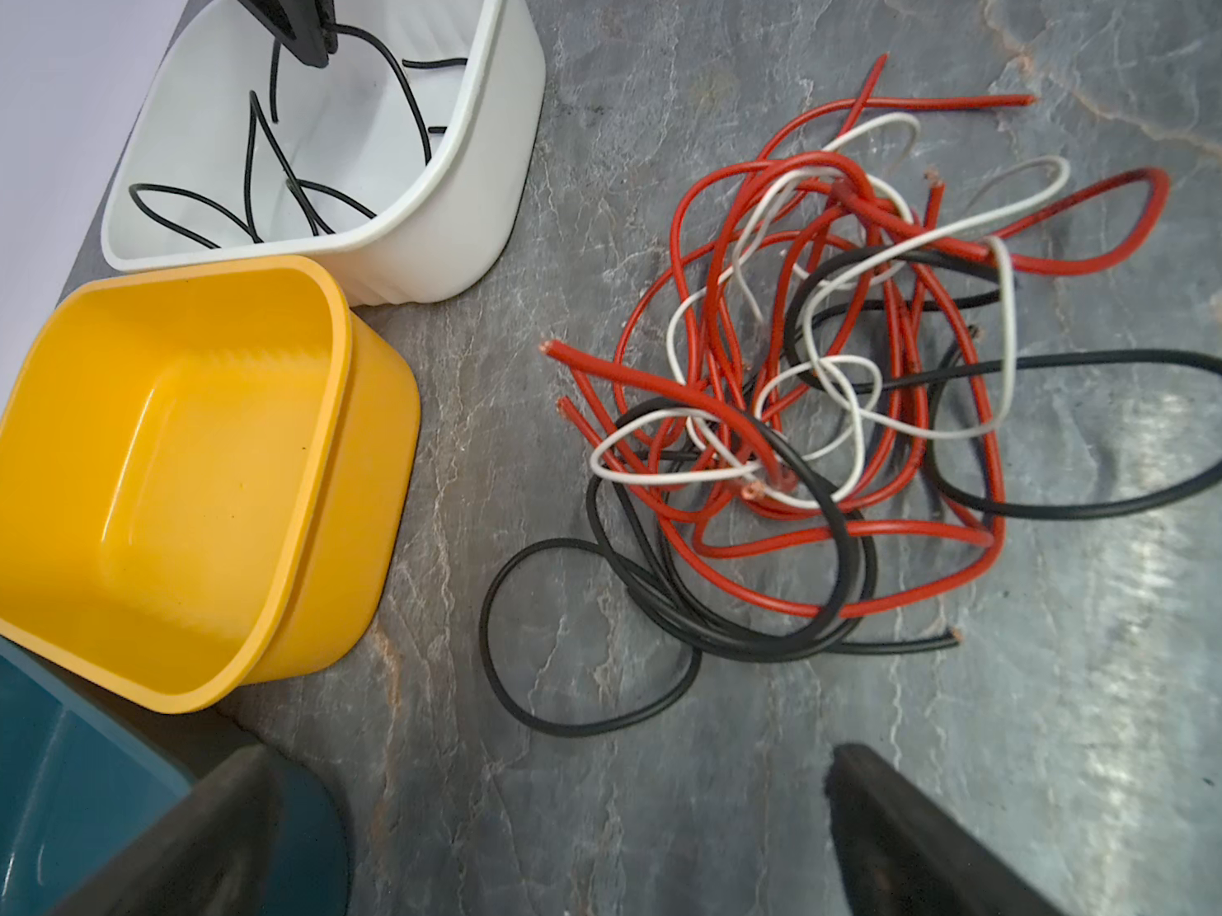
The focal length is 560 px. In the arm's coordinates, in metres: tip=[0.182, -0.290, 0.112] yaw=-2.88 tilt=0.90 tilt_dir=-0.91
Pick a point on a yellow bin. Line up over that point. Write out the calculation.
Yellow bin: pixel (176, 543)
Going straight down, the gripper lands at: (674, 735)
Offset right in the image ≈ -0.266 m
Offset up in the image ≈ 0.084 m
Image right, in the arm's axes = (cos(yaw), sin(yaw)) = (cos(-2.88), sin(-2.88)) = (-0.966, -0.259)
Image up, in the arm's axes = (-sin(yaw), cos(yaw)) = (0.259, -0.966)
Move = offset right × image right + offset up × image up = -0.266 × (-0.966, -0.259) + 0.084 × (0.259, -0.966) = (0.279, -0.012) m
New position = tip + move = (0.182, -0.290) + (0.279, -0.012) = (0.461, -0.302) m
Distance to move = √(0.279² + (-0.012)²) = 0.279 m
Lined up to begin with (within 0.02 m)? 0.279 ≥ 0.02, so no
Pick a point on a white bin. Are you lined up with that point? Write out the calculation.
White bin: pixel (412, 255)
Going straight down, the gripper lands at: (674, 735)
Offset right in the image ≈ -0.078 m
Offset up in the image ≈ 0.167 m
Image right, in the arm's axes = (cos(yaw), sin(yaw)) = (cos(-2.88), sin(-2.88)) = (-0.966, -0.259)
Image up, in the arm's axes = (-sin(yaw), cos(yaw)) = (0.259, -0.966)
Move = offset right × image right + offset up × image up = -0.078 × (-0.966, -0.259) + 0.167 × (0.259, -0.966) = (0.119, -0.141) m
New position = tip + move = (0.182, -0.290) + (0.119, -0.141) = (0.301, -0.431) m
Distance to move = √(0.119² + (-0.141)²) = 0.185 m
Lined up (within 0.02 m)? 0.185 ≥ 0.02, so no
